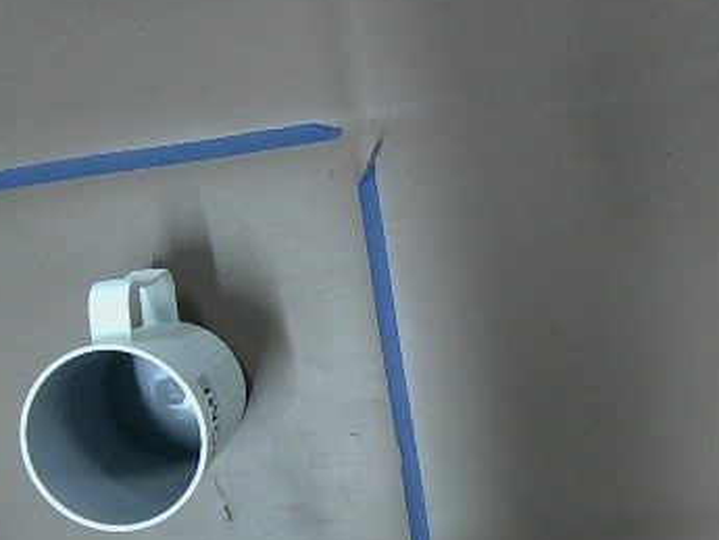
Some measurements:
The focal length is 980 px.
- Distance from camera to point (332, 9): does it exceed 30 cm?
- yes
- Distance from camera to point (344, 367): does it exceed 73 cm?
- no
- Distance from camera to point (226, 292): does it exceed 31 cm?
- yes
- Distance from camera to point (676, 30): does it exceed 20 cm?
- yes
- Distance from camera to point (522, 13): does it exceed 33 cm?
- yes
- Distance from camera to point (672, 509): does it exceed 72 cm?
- no
